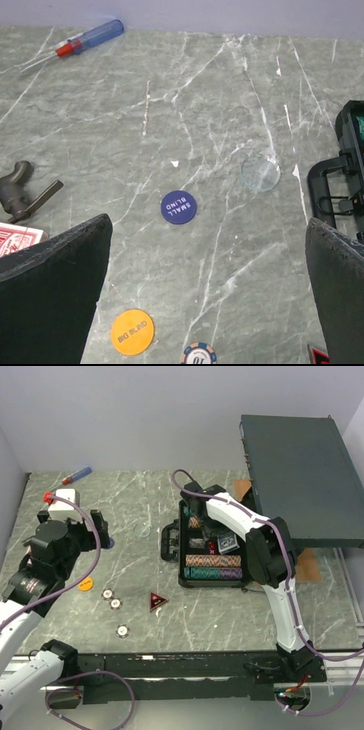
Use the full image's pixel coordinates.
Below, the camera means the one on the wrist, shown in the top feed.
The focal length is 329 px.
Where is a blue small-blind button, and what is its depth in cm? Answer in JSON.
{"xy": [178, 206], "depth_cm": 44.1}
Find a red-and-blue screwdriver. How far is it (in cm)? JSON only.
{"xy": [86, 39], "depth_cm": 53.6}
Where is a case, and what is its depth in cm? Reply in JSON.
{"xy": [348, 151], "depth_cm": 45.6}
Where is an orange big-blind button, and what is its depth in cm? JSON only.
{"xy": [131, 331], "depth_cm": 37.1}
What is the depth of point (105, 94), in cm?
51.0
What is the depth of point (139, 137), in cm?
48.3
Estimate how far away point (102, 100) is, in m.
0.505
